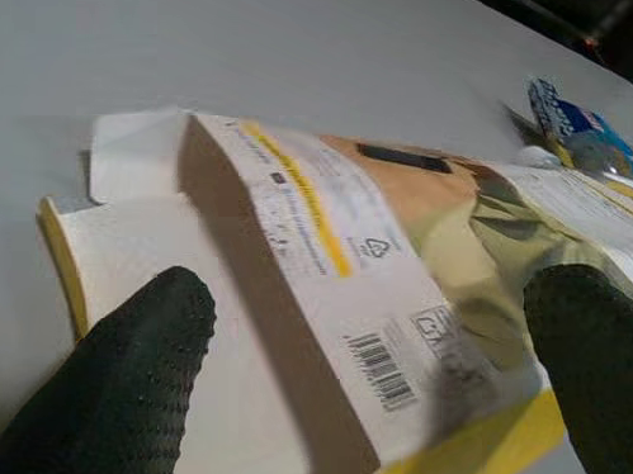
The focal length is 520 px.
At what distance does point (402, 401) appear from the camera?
98 mm

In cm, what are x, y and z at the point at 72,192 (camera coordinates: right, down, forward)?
(-6.4, -1.2, 13.8)

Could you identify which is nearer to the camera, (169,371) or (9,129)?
(169,371)

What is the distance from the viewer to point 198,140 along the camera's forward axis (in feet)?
0.46

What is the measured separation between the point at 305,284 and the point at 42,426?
6.3cm

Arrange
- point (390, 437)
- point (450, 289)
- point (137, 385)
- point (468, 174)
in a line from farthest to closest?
point (468, 174) → point (450, 289) → point (390, 437) → point (137, 385)

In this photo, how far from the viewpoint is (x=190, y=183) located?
0.14 m

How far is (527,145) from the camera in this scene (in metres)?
0.37

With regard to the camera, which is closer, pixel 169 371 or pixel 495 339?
pixel 169 371

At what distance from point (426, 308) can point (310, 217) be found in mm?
35

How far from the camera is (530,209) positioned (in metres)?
0.16

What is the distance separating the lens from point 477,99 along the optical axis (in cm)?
37.9

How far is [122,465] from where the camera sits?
0.06 meters

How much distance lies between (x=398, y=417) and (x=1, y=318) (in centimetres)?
8.5

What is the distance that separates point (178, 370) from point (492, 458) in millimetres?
69

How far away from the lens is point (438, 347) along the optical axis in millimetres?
111

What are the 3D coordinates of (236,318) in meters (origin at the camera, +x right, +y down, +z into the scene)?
(-0.018, 0.019, 0.119)

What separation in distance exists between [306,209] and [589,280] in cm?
6.6

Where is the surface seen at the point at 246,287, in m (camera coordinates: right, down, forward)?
(-0.016, 0.012, 0.121)

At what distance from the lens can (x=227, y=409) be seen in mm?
104

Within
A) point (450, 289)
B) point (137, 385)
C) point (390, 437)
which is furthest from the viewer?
point (450, 289)

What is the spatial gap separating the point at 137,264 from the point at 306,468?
0.06 meters

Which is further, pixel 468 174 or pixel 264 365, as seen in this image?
pixel 468 174
